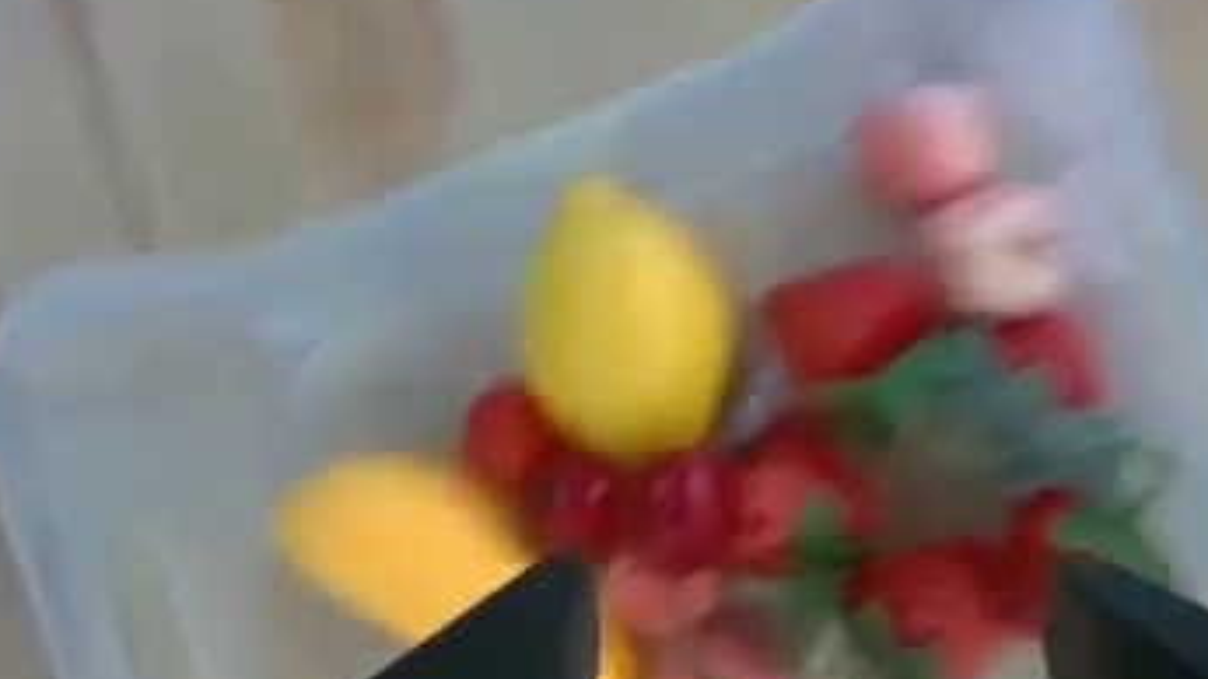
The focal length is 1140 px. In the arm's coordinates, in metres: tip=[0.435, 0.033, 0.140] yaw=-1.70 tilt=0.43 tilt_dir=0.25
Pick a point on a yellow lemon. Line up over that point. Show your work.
Yellow lemon: pixel (625, 313)
Where the gripper would land: (898, 518)
Gap right in the picture ≈ -0.050 m
Gap up in the picture ≈ 0.039 m
Picture right, in the arm's axes = (cos(yaw), sin(yaw)) = (cos(-1.70), sin(-1.70)) = (-0.129, -0.992)
Picture up, in the arm's axes = (-sin(yaw), cos(yaw)) = (0.992, -0.129)
Move = gap right × picture right + gap up × picture up = -0.050 × (-0.129, -0.992) + 0.039 × (0.992, -0.129) = (0.045, 0.045) m
Goal = tip + move = (0.435, 0.033) + (0.045, 0.045) = (0.480, 0.078) m
Distance to move = √(0.045² + 0.045²) = 0.064 m
Lined up already (within 0.02 m)? 0.064 ≥ 0.02, so no
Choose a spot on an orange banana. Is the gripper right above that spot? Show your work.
Orange banana: pixel (407, 544)
Where the gripper would land: (898, 518)
Gap right in the picture ≈ -0.097 m
Gap up in the picture ≈ -0.007 m
Picture right, in the arm's axes = (cos(yaw), sin(yaw)) = (cos(-1.70), sin(-1.70)) = (-0.129, -0.992)
Picture up, in the arm's axes = (-sin(yaw), cos(yaw)) = (0.992, -0.129)
Move = gap right × picture right + gap up × picture up = -0.097 × (-0.129, -0.992) + (-0.007) × (0.992, -0.129) = (0.006, 0.097) m
Goal = tip + move = (0.435, 0.033) + (0.006, 0.097) = (0.441, 0.130) m
Distance to move = √(0.006² + 0.097²) = 0.097 m
Lined up (within 0.02 m)? 0.097 ≥ 0.02, so no
